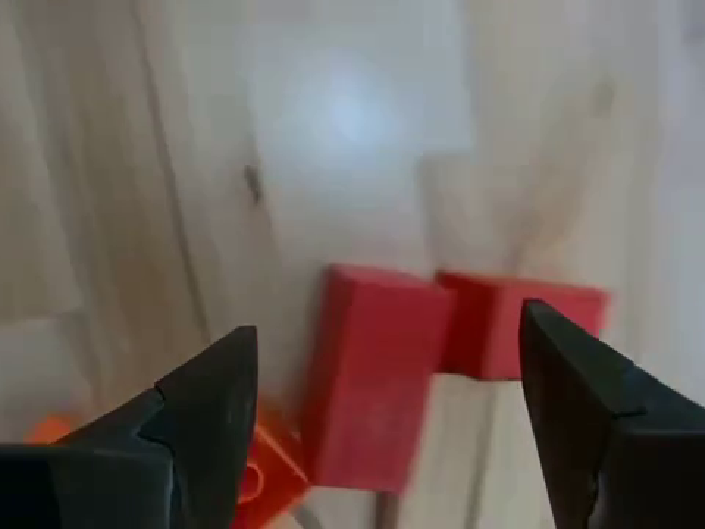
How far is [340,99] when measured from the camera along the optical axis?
5.66 inches

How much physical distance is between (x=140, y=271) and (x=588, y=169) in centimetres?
14.6

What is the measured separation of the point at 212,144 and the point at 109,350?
0.069m

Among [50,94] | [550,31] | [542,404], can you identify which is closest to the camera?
[542,404]

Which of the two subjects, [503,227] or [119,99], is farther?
[503,227]

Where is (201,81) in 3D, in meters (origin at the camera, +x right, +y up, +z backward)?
(-0.044, 0.053, -0.135)

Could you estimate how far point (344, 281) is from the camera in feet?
0.441

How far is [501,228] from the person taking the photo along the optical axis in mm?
159

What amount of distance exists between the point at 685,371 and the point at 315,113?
158 mm

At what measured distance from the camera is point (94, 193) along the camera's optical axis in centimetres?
13.2

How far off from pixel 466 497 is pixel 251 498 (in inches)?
3.13

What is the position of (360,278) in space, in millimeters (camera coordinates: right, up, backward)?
(2, -4, -128)

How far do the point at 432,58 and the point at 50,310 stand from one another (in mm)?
137

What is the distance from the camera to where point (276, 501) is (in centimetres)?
12.8

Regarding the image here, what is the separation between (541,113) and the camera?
15.8cm

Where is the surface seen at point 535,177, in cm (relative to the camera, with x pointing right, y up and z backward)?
(5.8, 2.8, -16.0)

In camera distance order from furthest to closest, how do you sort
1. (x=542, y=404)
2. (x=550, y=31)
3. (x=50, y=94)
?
(x=550, y=31) → (x=50, y=94) → (x=542, y=404)

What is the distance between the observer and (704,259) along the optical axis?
0.176 m

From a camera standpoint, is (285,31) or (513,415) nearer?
(285,31)

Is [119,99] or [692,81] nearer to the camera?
[119,99]

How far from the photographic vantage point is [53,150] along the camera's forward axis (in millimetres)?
129

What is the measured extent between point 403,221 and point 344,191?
0.82 inches

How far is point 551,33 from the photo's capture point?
0.155 metres
